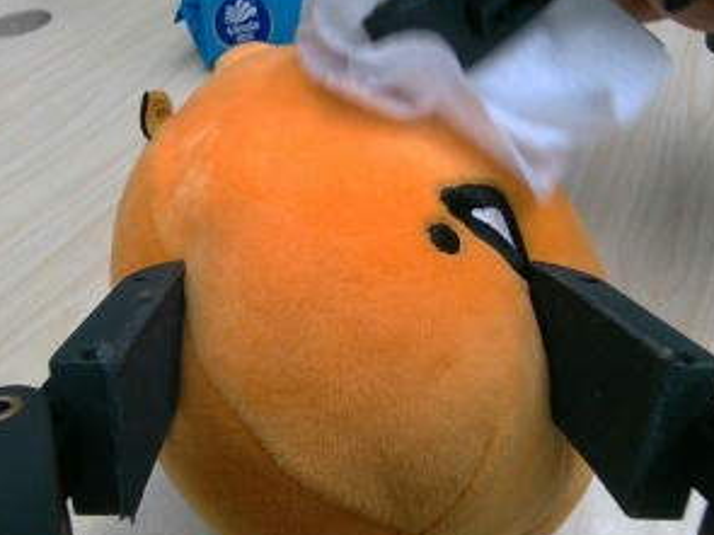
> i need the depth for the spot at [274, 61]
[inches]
3.9 in.
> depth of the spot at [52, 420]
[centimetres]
5.9 cm.
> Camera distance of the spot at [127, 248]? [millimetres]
95 mm.
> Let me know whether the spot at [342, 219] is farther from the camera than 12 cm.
No.
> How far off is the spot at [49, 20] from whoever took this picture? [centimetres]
37.8 cm.
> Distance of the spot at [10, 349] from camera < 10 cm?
No.
